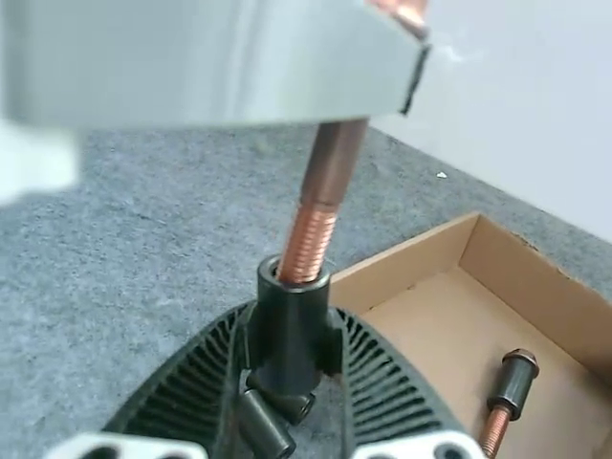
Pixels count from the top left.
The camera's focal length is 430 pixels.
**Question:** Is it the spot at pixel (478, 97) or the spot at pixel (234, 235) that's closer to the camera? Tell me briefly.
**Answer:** The spot at pixel (234, 235) is nearer the lens.

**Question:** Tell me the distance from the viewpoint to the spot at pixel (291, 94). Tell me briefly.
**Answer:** It's roughly 6 centimetres from the lens.

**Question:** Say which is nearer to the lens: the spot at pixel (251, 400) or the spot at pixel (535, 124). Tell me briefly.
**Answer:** The spot at pixel (251, 400).

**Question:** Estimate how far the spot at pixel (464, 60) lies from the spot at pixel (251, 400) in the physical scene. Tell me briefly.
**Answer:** Roughly 38 centimetres.

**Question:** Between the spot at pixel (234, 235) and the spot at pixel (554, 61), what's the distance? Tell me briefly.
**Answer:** Straight line: 32 centimetres.

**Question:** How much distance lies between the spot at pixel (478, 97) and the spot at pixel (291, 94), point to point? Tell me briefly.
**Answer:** Close to 42 centimetres.

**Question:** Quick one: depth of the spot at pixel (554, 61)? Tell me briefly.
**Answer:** Around 38 centimetres.

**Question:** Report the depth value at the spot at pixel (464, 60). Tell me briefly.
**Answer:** About 43 centimetres.

